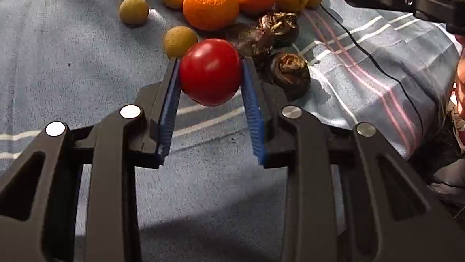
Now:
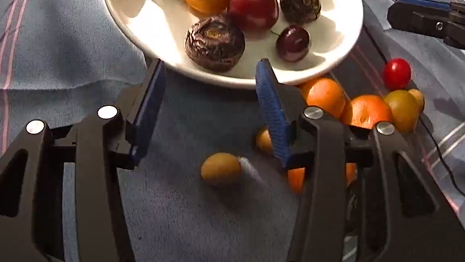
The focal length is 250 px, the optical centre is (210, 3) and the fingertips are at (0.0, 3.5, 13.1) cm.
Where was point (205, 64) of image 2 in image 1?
out of view
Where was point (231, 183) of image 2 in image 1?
[141, 23]
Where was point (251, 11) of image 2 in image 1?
out of view
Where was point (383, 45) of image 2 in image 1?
out of view
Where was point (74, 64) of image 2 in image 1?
out of view
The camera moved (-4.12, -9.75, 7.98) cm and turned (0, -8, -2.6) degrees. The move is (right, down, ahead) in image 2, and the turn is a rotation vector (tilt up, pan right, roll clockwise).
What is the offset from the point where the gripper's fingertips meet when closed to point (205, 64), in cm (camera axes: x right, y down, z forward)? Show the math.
In image 1: out of view, so can't triangulate
Depth by eye ~ 16.5 cm
Right of the camera = (x - centre x) * depth / focal length = (205 - 210) * 16.5 / 250 = -0.3 cm
Down from the camera = (y - centre y) * depth / focal length = (64 - 3) * 16.5 / 250 = 4.0 cm
From the fingertips = (right, down, depth) - fingertips = (-0.3, 4.0, 16.5) - (0.0, 3.5, 13.1) = (-0.3, 0.5, 3.4) cm
Would the fingertips close on that exact spot? no
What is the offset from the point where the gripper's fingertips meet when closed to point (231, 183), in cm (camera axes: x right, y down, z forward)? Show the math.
In image 1: (141, 23)
Lens distortion: too large to triangulate
Depth by eye ~ 12.1 cm
Right of the camera ~ 1.3 cm
Down from the camera ~ 10.7 cm
From the fingertips = (right, down, depth) - fingertips = (1.3, 10.7, 12.1) - (0.0, 3.5, 13.1) = (1.3, 7.2, -1.0) cm
Would the fingertips close on that exact spot? no
